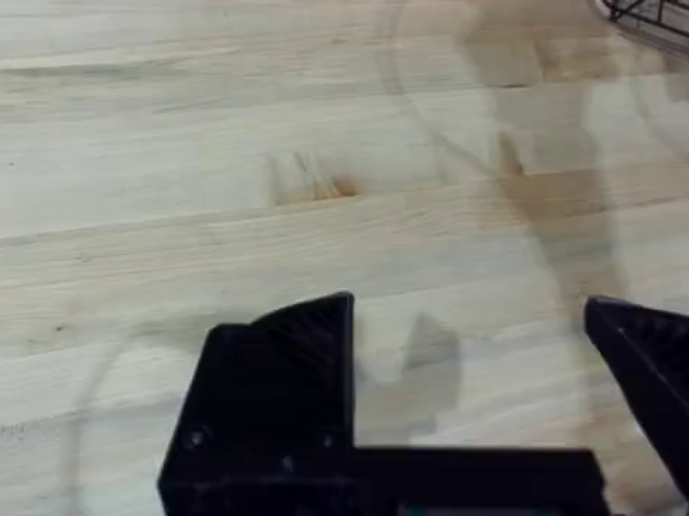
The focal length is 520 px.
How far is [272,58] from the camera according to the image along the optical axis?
474 mm

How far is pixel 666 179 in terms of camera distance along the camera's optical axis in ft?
1.737

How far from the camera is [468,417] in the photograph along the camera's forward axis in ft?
1.487

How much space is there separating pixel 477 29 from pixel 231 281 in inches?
13.53

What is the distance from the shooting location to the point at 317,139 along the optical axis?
0.469 metres

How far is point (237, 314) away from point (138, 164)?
150mm

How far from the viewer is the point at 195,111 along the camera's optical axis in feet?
1.488

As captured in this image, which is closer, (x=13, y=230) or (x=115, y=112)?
(x=13, y=230)

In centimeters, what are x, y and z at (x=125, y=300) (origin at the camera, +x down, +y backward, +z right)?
(3.4, -41.8, -17.3)

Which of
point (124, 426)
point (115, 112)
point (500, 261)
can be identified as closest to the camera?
point (124, 426)

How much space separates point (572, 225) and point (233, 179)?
32.1 centimetres

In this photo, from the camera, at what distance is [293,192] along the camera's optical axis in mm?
457

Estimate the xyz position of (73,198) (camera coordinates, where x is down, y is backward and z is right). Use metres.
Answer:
(-0.048, -0.424, -0.217)

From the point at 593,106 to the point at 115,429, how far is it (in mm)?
529

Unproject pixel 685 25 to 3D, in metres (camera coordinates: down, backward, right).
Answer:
(-0.255, -0.567, 0.373)

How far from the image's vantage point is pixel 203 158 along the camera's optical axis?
0.448 metres

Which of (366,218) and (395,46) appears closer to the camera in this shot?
(366,218)

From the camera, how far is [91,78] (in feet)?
1.452

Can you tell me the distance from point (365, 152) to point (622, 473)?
376 millimetres

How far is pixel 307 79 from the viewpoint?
47.7 centimetres

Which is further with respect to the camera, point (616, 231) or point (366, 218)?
point (616, 231)

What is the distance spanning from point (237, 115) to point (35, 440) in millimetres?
302

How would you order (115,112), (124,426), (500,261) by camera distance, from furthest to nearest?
(500,261) > (115,112) > (124,426)
